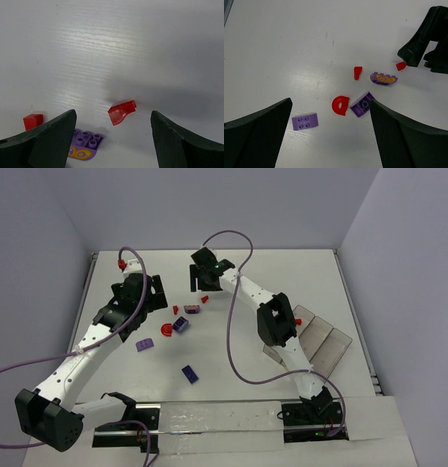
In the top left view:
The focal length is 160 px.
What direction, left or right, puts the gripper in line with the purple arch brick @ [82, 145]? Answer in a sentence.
Relative to the end effector, the purple arch brick @ [82, 145] falls on the left.

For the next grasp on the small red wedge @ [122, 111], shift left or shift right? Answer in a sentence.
Compared with the jaws, the small red wedge @ [122, 111] is off to the right.

